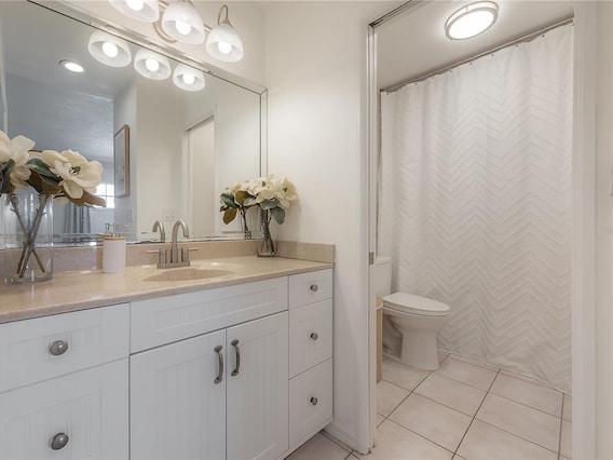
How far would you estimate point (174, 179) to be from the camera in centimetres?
144

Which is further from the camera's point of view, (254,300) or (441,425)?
(441,425)

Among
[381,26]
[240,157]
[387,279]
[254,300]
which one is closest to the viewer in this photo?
[254,300]

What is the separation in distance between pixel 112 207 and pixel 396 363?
2161 millimetres

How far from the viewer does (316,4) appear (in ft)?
4.79

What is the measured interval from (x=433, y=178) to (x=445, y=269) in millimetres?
754

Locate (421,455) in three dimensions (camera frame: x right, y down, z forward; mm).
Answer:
(528, 1041, 1279)

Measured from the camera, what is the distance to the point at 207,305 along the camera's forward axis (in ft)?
2.98

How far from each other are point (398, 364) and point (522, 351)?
83 cm

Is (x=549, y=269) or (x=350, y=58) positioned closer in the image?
(x=350, y=58)

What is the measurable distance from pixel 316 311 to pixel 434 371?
1.29 meters

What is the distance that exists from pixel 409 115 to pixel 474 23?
2.60ft

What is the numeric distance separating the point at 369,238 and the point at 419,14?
150 centimetres

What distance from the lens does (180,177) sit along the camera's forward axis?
57.7 inches

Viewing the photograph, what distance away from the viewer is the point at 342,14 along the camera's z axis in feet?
4.46

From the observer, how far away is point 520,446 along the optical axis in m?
1.35

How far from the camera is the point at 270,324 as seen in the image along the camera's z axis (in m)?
1.10

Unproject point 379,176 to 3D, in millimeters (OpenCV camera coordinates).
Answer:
(688, -510, 2620)

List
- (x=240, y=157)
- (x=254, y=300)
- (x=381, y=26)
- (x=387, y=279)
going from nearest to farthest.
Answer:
1. (x=254, y=300)
2. (x=381, y=26)
3. (x=240, y=157)
4. (x=387, y=279)

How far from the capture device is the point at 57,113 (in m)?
1.05

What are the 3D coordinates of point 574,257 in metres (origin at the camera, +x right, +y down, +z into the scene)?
(0.79, 0.08, 0.84)

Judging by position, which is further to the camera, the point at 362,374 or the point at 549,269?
the point at 549,269

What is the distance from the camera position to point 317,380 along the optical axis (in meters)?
1.31
